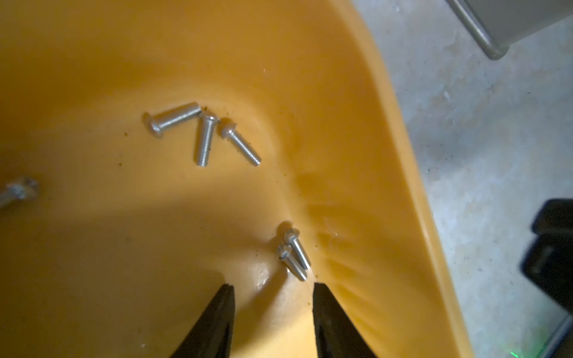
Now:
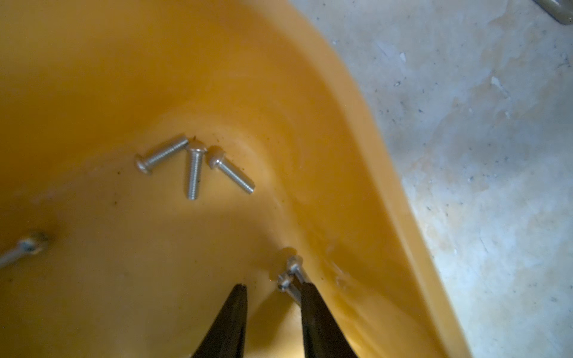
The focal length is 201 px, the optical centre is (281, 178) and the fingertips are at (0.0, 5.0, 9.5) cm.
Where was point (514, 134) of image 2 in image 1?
[458, 138]
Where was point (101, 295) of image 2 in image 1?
[101, 258]
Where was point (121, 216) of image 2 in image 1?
[127, 177]
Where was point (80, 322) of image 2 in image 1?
[74, 286]
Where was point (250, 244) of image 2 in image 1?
[254, 215]
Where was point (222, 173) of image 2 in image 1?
[231, 144]
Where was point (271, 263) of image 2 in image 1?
[272, 234]
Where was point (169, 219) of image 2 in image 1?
[177, 184]
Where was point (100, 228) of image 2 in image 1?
[103, 188]
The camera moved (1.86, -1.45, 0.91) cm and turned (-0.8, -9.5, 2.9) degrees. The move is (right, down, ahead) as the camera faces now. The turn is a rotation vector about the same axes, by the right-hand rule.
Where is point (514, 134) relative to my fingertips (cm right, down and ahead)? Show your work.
In image 1: (458, 138)
Lens distortion: small
Without the rotation = (458, 138) rotated by (0.8, 9.5, -2.9) degrees = (526, 116)
Parallax in y = 116 − 134 = -18 px
Pixels from centre = 116 − 178 = -62 px
Depth = (focal length × move down − pixels from centre × move ahead) / parallax = (201 × (-1.45) − (-62) × 0.91) / (-18) = (-291.45 − (-56.42)) / (-18) = -235.03 / (-18) = 13.1 cm
Right of the camera ≈ 15.3 cm
Down from the camera ≈ -2.7 cm
From the fingertips = (right, down, depth) − fingertips = (15.3, -2.7, 13.1) − (0.0, 5.0, 9.5) = (15.3, -7.7, 3.6) cm
Is that point where the fingertips would close? no
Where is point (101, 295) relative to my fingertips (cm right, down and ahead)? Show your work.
In image 1: (101, 258)
Lens distortion: small
Without the rotation = (101, 258) rotated by (0.8, 9.5, -2.9) degrees = (158, 253)
Parallax in x = 158 − 101 = 57 px
Pixels from centre = 158 − 281 = -123 px
Depth = (focal length × move right − pixels from centre × move ahead) / parallax = (201 × 1.86 − (-123) × 0.91) / 57 = (373.86 − (-111.93)) / 57 = 485.79 / 57 = 8.5 cm
Right of the camera ≈ -7.7 cm
Down from the camera ≈ 4.7 cm
From the fingertips = (right, down, depth) − fingertips = (-7.7, 4.7, 8.5) − (0.0, 5.0, 9.5) = (-7.7, -0.3, -1.0) cm
Is that point where the fingertips would close? no
